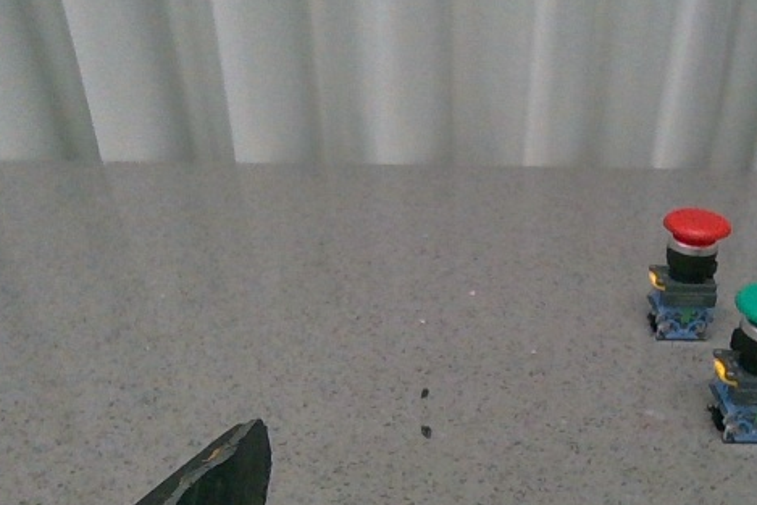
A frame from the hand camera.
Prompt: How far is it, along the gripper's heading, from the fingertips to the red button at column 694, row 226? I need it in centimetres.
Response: approx. 26.4 cm

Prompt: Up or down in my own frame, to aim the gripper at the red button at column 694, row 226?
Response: down

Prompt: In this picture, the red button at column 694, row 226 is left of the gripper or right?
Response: right

